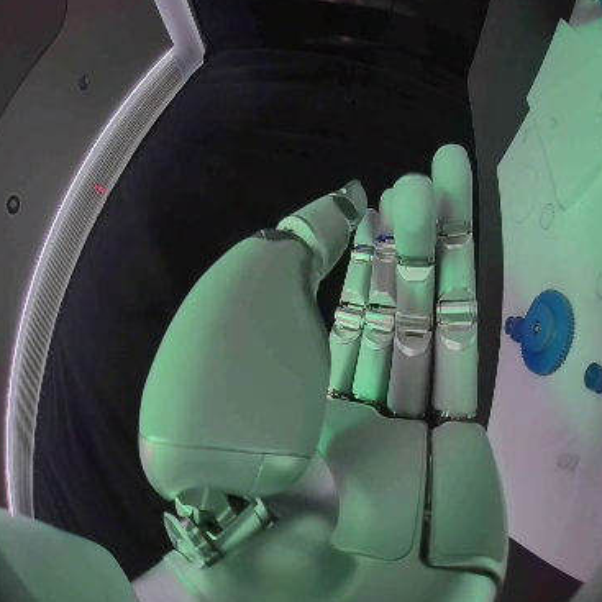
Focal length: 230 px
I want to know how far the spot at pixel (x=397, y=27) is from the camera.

78.2 centimetres

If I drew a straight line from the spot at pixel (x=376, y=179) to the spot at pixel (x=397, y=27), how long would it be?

89.0 centimetres

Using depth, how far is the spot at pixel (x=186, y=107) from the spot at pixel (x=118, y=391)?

140.8 centimetres

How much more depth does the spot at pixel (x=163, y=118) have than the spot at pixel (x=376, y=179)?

45.1 centimetres

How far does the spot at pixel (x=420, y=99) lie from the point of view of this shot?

80.0 centimetres

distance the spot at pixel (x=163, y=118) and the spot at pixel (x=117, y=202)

59.2 centimetres

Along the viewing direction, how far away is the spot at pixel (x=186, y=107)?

115.6 centimetres

